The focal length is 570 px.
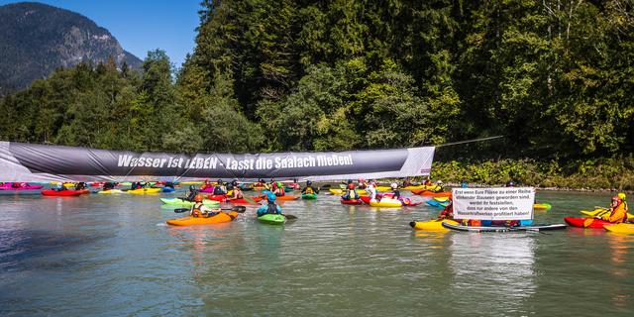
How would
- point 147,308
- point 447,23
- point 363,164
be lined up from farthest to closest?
point 447,23 → point 363,164 → point 147,308

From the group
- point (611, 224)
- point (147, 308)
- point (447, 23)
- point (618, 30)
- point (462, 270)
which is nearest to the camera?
point (147, 308)

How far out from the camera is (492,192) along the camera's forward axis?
22406mm

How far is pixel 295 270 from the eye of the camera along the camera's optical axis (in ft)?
54.2

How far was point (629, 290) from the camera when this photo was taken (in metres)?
14.2

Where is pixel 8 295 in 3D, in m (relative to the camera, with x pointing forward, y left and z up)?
(13.67, 7.38, -3.28)

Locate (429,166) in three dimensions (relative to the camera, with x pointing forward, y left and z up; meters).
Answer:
(28.50, -5.61, -0.42)

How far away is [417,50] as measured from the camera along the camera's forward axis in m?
65.2

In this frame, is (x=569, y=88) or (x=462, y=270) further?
(x=569, y=88)

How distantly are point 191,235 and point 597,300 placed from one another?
15.2m

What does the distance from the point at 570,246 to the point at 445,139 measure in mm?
40252

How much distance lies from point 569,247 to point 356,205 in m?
16.9

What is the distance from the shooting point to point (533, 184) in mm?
48906

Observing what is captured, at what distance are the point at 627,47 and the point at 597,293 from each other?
34430 mm

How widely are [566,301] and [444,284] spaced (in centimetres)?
295

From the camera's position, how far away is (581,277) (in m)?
15.6

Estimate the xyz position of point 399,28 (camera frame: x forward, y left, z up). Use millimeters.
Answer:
(68688, -9938, 15651)

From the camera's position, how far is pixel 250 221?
27672 millimetres

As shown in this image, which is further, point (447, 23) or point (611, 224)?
point (447, 23)

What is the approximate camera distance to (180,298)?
1365cm

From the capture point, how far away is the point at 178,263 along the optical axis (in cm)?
1762

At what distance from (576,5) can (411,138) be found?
20414 millimetres

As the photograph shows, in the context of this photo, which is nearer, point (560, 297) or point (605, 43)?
point (560, 297)
